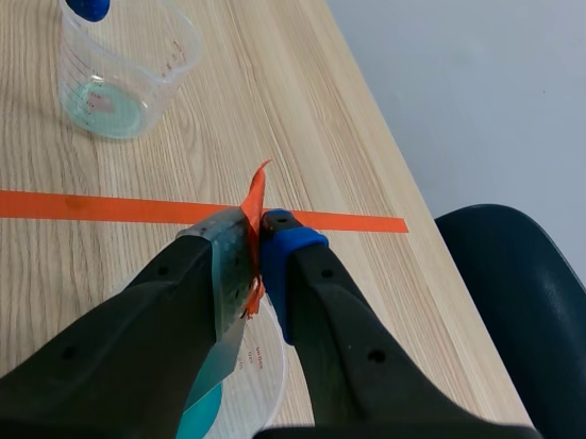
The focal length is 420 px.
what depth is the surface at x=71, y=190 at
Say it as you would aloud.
twenty-nine centimetres
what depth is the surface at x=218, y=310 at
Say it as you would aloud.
eleven centimetres
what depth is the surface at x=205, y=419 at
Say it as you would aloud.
twenty-three centimetres
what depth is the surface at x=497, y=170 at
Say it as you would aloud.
one hundred one centimetres
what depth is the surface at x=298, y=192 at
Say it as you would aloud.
forty-one centimetres
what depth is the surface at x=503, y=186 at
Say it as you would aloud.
one hundred four centimetres
